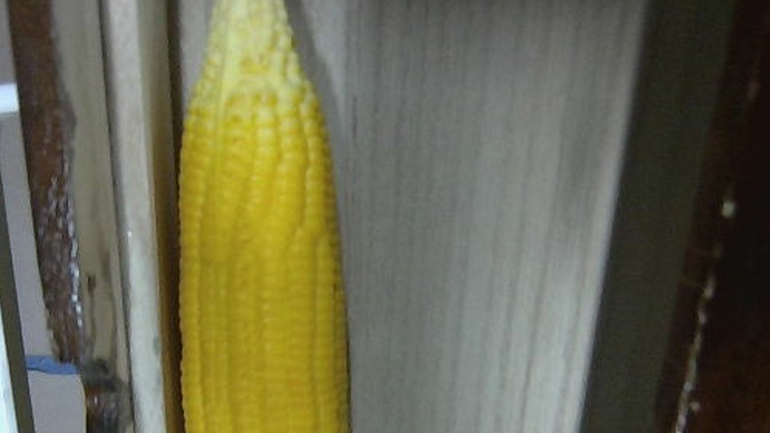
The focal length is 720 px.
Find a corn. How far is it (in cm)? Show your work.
Position in the image: (260, 262)
Endpoints: (181, 283), (341, 278)
Size in pixels = sqrt((341 - 181)^2 + (283 - 278)^2) = 160 px
Real size: about 3.6 cm
Depth = focal length * real size / size in pixels = 720 * 3.6 / 160 = 16.2 cm
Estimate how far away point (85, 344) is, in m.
0.126
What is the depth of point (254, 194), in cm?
14.4
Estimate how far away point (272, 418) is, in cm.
16.2
